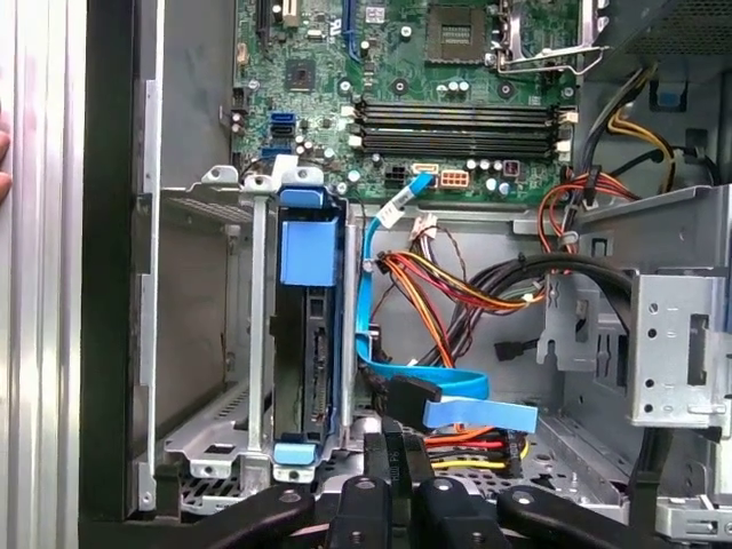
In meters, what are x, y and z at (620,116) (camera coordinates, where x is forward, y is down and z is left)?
(0.315, -0.116, -0.179)

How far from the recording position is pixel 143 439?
0.188 meters

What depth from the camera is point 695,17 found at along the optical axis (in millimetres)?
250

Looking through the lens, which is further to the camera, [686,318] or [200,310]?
[200,310]

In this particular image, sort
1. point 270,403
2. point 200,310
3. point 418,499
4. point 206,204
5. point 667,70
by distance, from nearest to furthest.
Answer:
point 418,499
point 270,403
point 206,204
point 200,310
point 667,70

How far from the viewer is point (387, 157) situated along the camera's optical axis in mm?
328

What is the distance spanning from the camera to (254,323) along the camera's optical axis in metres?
0.194

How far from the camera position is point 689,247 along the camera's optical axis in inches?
7.89

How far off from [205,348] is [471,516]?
0.240 meters

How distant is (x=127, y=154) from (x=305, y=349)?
10.5 centimetres

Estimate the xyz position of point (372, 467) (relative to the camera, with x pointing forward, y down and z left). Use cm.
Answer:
(13.0, 5.4, -0.2)

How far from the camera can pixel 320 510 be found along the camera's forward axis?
107 mm

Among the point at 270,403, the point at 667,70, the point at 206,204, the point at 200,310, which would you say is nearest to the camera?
the point at 270,403

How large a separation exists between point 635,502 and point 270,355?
0.159m

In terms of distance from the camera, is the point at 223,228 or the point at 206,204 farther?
the point at 223,228

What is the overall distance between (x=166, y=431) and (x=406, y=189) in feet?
0.621

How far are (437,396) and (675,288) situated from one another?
0.380ft

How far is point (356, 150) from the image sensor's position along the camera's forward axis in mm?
329

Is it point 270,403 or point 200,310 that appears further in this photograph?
point 200,310

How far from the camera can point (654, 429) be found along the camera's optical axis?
0.196 m

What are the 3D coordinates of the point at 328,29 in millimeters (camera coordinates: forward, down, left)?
(330, -185, 27)

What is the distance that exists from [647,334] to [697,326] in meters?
0.020

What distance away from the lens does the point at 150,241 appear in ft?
0.596
